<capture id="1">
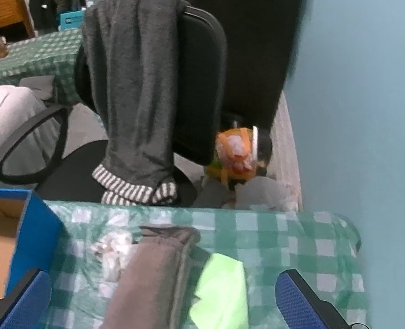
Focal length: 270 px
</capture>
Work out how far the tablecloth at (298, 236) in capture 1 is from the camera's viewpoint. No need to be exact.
41 cm
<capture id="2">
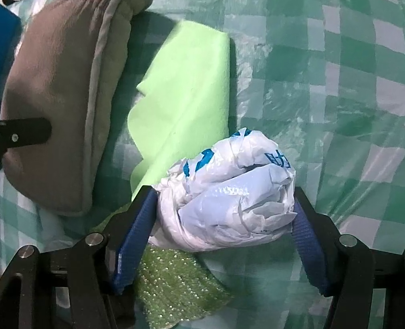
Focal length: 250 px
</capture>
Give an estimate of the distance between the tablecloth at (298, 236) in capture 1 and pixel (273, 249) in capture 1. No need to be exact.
5 cm
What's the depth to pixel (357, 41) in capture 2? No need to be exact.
15 cm
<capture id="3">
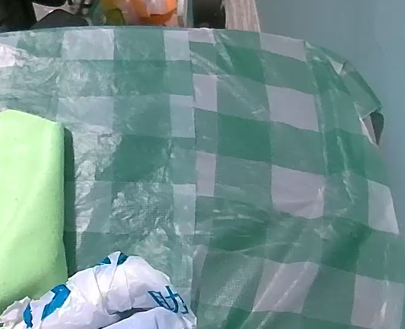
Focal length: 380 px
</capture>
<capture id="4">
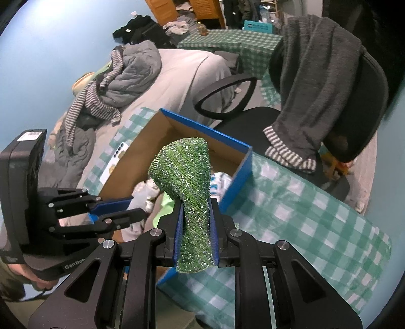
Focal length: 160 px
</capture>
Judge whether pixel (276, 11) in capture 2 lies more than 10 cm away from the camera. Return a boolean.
True
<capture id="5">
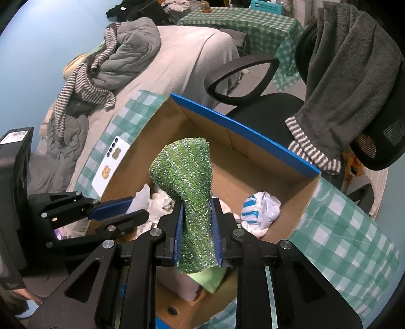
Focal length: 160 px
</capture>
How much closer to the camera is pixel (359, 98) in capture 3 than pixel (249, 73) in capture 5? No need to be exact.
86 cm
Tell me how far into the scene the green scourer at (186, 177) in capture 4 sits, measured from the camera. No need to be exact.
10 cm
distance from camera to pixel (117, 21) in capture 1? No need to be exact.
53 cm
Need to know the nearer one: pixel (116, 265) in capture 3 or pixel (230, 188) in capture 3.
Pixel (116, 265) in capture 3
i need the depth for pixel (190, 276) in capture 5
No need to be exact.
20 cm
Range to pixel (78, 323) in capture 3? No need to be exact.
9 cm
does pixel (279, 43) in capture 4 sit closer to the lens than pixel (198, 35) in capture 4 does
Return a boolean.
True
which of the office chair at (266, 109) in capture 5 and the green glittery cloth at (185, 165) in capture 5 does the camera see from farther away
The office chair
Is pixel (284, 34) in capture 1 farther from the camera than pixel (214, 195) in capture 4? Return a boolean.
True
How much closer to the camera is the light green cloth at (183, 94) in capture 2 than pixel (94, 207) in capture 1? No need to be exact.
26 cm
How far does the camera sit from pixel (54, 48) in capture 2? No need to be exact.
14 cm
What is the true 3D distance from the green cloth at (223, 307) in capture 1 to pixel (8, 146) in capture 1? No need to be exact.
66 cm
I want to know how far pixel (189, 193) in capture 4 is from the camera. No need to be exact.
10 cm
